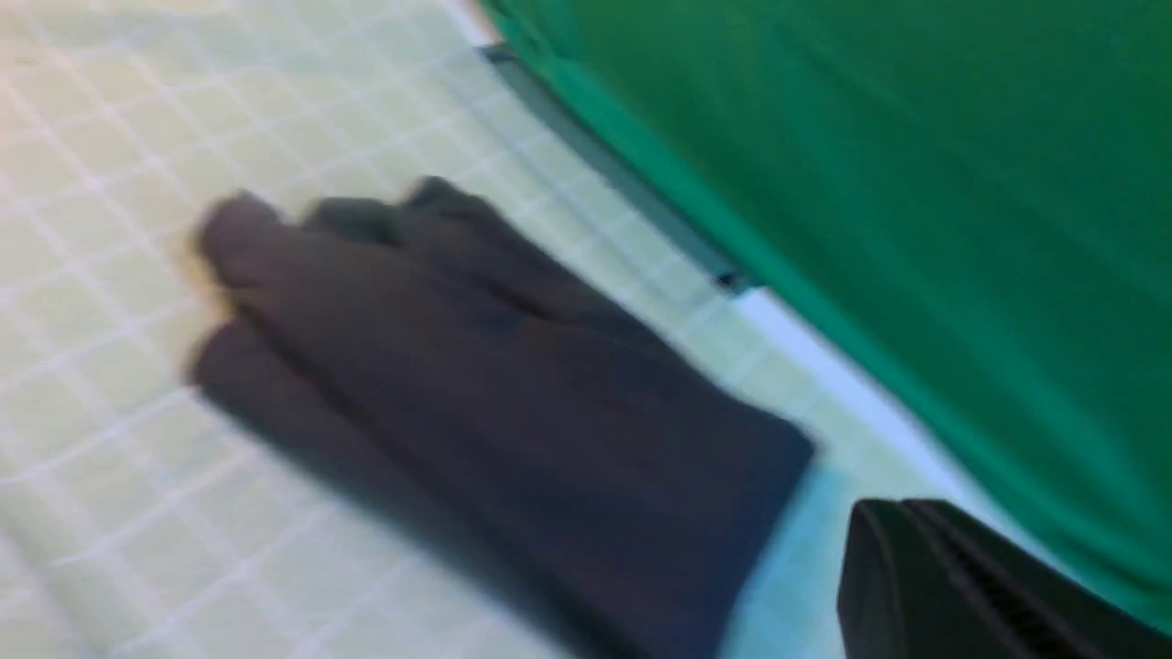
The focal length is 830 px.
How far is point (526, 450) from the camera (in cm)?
43.1
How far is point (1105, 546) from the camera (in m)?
0.594
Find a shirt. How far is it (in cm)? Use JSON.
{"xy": [514, 393], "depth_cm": 45.8}
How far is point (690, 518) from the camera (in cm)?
44.0
